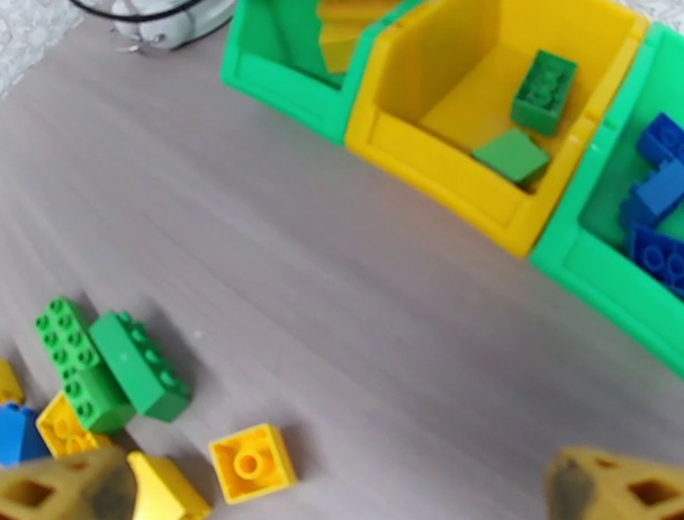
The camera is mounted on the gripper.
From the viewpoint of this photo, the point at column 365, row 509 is 0.20 m away.
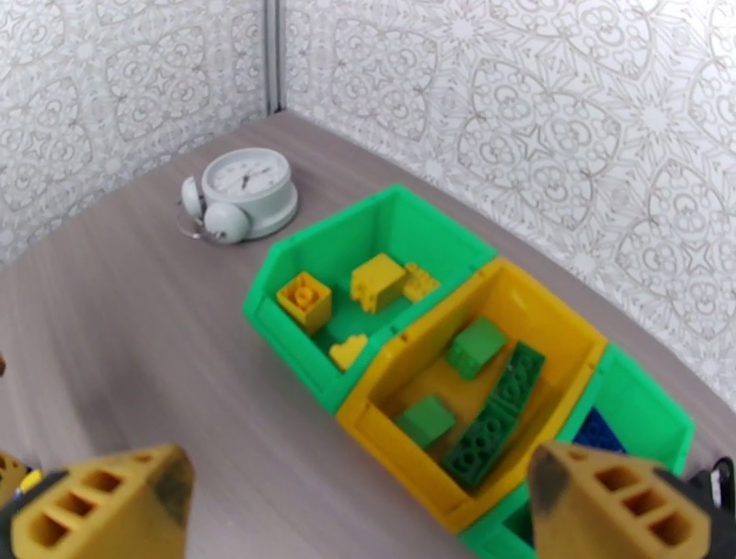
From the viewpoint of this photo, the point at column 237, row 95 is 0.61 m away.
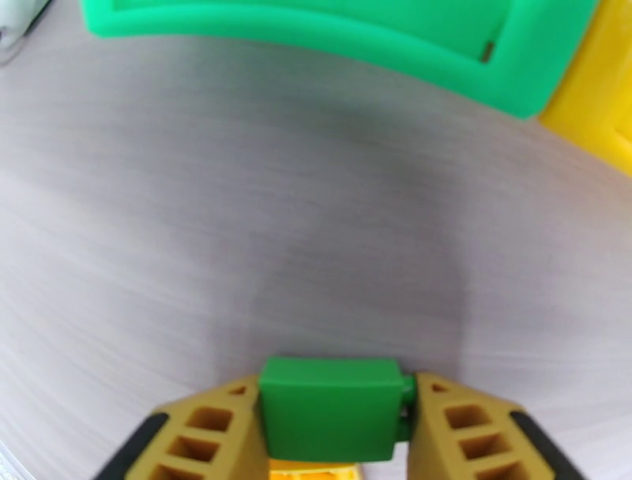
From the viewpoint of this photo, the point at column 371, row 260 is 0.09 m away.
